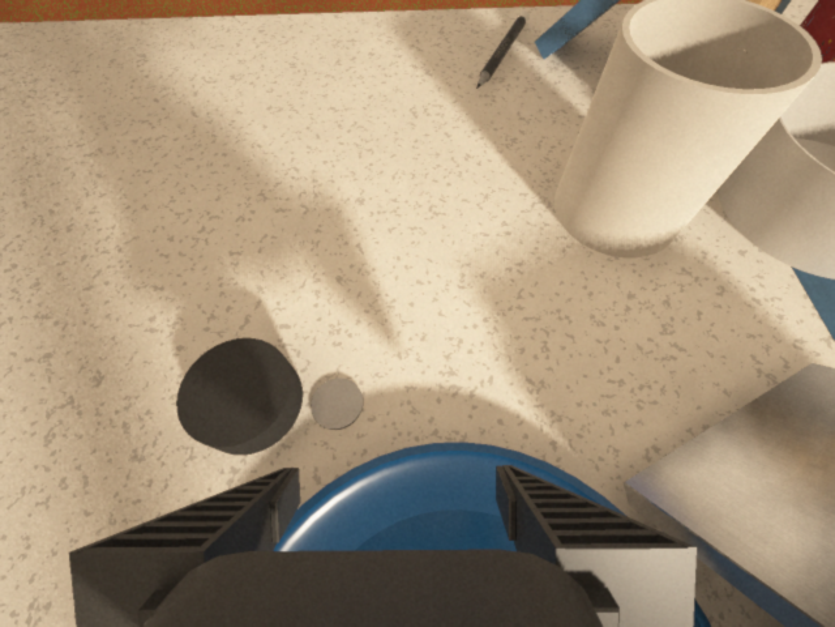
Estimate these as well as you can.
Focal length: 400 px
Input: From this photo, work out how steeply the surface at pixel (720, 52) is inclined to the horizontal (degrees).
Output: ~90 deg
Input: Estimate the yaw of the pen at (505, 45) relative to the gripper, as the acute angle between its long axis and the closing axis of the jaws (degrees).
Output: ~64 deg
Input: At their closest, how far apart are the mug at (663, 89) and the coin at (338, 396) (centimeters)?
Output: ~15 centimetres
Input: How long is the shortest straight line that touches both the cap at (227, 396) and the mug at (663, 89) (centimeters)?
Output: ~18 centimetres
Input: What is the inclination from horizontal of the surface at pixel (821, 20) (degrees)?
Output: ~90 deg
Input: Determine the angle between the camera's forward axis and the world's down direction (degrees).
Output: ~29 deg
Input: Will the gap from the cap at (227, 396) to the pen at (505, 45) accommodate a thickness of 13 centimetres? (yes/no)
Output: yes
